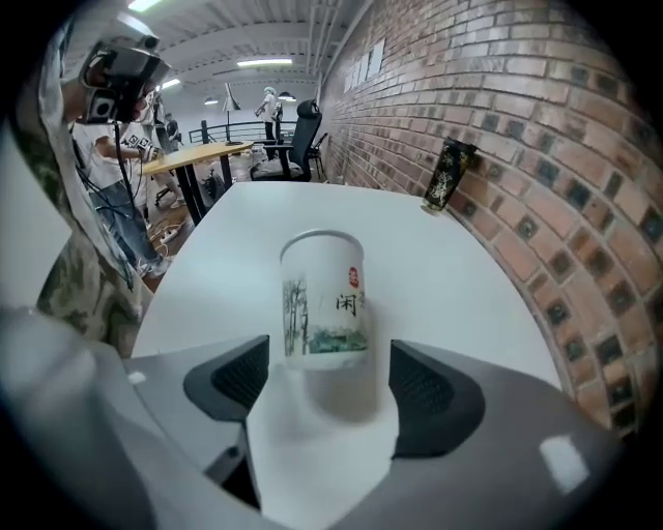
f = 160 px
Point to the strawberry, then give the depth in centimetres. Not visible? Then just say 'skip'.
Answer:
skip
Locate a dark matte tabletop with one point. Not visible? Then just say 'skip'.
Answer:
skip
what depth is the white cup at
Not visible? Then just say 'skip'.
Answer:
I'd estimate 8.9 cm.
